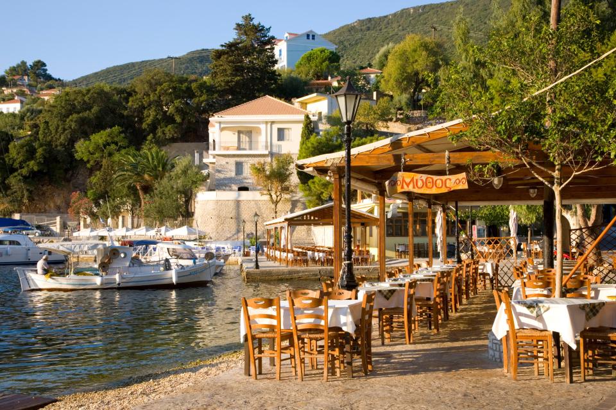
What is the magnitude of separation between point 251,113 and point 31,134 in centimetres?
3170

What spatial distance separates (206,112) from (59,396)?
67.9 m

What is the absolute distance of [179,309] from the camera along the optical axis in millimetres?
20828

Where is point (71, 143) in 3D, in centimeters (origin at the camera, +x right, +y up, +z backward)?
(-2636, 683, -7588)

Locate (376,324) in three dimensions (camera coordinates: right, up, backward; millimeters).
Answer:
(1187, -2079, -11820)

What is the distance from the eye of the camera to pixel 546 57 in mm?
10055

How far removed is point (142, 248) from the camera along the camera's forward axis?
41.2 m

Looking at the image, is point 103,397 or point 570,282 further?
point 570,282

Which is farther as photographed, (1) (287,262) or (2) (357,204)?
(2) (357,204)

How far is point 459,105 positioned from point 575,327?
3.58 meters

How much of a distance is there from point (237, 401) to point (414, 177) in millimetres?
5186

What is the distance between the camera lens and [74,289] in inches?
1101

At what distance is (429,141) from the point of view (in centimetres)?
1063

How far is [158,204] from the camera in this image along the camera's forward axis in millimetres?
58469

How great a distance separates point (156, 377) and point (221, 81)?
66.0 meters

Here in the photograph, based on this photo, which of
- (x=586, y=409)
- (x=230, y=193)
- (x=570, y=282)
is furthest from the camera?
(x=230, y=193)

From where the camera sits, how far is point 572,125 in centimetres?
830

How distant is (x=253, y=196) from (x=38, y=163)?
31.0 meters

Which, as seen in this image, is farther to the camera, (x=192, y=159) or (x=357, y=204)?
(x=192, y=159)

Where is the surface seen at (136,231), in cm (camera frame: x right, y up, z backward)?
(-1250, -195, -4975)

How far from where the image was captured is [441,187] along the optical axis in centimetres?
1055

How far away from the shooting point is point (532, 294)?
27.4 ft

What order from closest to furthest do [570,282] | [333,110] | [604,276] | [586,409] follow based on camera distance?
[586,409]
[570,282]
[604,276]
[333,110]
